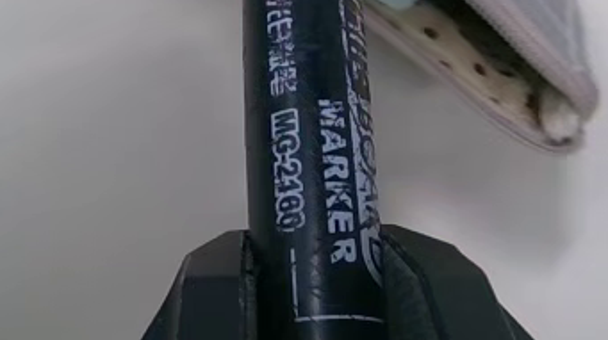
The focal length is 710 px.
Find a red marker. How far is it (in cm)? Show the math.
Location: (307, 132)
Opposite edges: (247, 141), (374, 134)
Size in the image = √((374 − 247)² + (141 − 134)²) = 127 px
True size ≈ 1.7 cm
Depth = focal length × true size / size in the image = 710 × 1.7 / 127 = 9.5 cm
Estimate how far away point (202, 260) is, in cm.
8.3
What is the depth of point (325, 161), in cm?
9.1
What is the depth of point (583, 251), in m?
0.199
